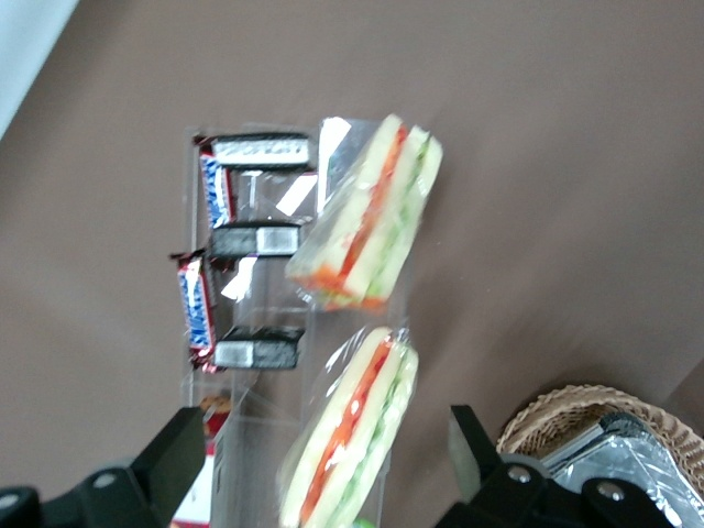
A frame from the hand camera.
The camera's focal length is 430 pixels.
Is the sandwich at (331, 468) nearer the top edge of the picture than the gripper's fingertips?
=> no
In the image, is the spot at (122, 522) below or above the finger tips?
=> below
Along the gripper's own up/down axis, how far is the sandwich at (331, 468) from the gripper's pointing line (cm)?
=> down 9.4
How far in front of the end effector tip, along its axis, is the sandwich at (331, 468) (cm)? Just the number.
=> 10.8
